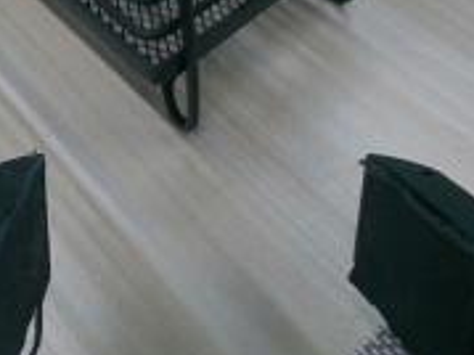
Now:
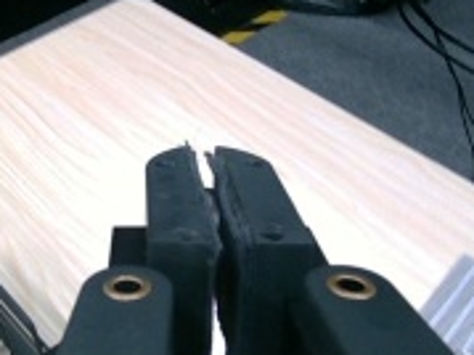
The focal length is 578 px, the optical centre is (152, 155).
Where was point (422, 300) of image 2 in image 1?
out of view
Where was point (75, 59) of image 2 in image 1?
out of view
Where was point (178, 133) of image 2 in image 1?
out of view
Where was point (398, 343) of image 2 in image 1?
on the gripper
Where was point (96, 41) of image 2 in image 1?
out of view
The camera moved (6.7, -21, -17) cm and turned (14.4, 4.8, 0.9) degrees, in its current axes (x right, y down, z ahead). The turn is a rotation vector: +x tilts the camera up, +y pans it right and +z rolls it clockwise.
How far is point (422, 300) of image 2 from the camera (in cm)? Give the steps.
In image 1: out of view, so can't triangulate
Estimated depth ≈ 43.6 cm
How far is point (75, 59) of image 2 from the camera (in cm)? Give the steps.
In image 1: out of view, so can't triangulate
Estimated depth ≈ 66.4 cm
